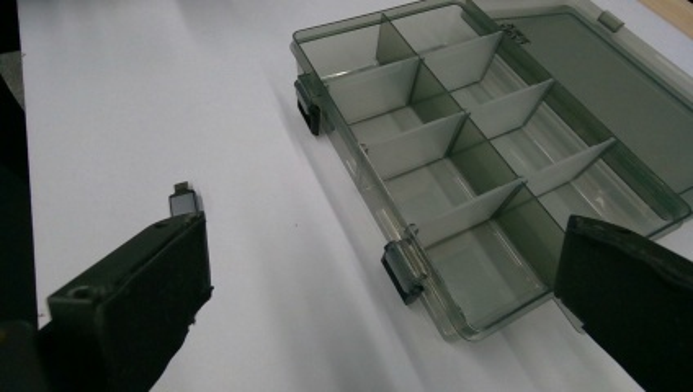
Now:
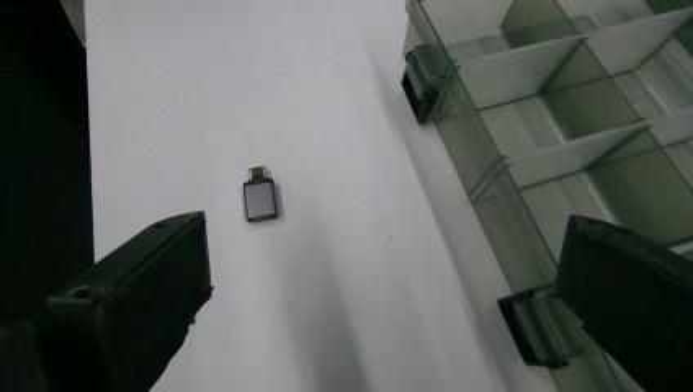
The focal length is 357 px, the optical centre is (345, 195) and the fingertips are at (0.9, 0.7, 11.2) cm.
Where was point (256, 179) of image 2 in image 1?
[179, 192]
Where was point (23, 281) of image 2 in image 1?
out of view
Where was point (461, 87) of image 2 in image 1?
[331, 100]
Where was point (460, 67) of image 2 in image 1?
[328, 86]
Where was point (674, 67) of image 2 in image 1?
[509, 77]
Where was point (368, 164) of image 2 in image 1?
[274, 171]
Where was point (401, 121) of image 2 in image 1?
[300, 136]
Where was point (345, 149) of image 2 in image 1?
[255, 161]
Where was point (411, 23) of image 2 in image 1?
[296, 60]
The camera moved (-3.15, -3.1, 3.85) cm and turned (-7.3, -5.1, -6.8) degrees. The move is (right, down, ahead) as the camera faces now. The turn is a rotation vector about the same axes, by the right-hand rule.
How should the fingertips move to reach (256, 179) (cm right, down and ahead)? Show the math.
Same point in image 1: (179, 192)
Lens distortion: small
With the camera's turn undone = (179, 192) rotated by (7.3, 5.1, 6.8) degrees = (219, 130)
Parallax in y = 130 - 179 = -49 px
Pixels from centre = 130 - 195 = -65 px
Depth = (focal length × move down - pixels from centre × move ahead) / parallax = (357 × (-3.1) - (-65) × 3.85) / (-49) = (-1106.7 - (-250.25)) / (-49) = -856.45 / (-49) = 17.5 cm
Right of the camera = (x - centre x) × depth / focal length = (256 - 345) × 17.5 / 357 = -4.4 cm
Down from the camera = (y - centre y) × depth / focal length = (179 - 195) × 17.5 / 357 = -0.8 cm
Offset = (right, down, depth) - fingertips = (-4.4, -0.8, 17.5) - (0.9, 0.7, 11.2) = (-5.3, -1.5, 6.3) cm
Between the fingers? no
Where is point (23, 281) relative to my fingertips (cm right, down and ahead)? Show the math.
Same point in image 1: out of view, so can't triangulate
Depth by eye ≈ 17.3 cm
Right of the camera ≈ -15.8 cm
Down from the camera ≈ 4.2 cm
Offset = (right, down, depth) - fingertips = (-15.8, 4.2, 17.3) - (0.9, 0.7, 11.2) = (-16.7, 3.5, 6.1) cm
Between the fingers? no
